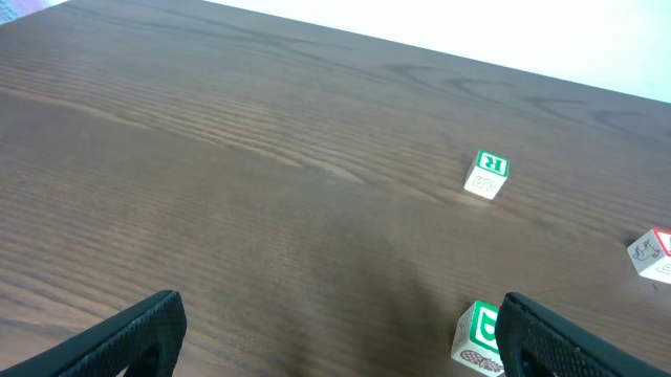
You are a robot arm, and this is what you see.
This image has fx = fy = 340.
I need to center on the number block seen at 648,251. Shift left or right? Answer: right
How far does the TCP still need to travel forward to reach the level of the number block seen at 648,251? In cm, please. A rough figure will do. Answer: 16 centimetres
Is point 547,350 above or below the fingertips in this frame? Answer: below
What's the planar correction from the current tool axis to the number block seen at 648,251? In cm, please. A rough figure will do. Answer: 26 centimetres right and 10 centimetres down
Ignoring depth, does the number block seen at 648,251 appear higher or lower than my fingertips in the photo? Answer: higher
